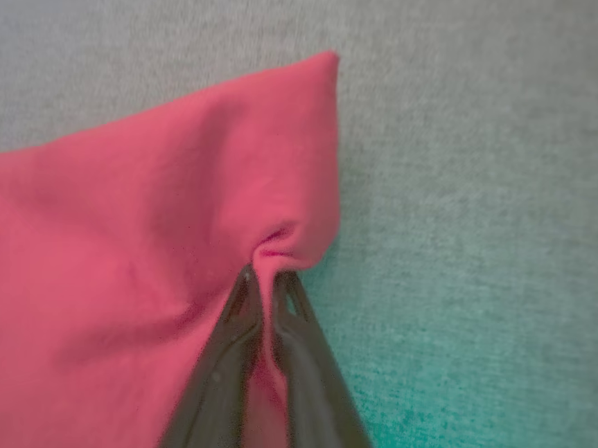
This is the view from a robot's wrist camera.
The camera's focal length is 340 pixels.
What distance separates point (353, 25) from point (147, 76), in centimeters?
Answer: 8.9 centimeters
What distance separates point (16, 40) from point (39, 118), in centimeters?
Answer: 6.6 centimeters
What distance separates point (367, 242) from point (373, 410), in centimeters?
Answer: 5.2 centimeters
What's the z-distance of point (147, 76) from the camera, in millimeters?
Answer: About 150 millimeters from the camera.
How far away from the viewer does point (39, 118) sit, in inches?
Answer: 6.1 inches or so.
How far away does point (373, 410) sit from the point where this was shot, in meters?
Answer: The depth is 0.101 meters.
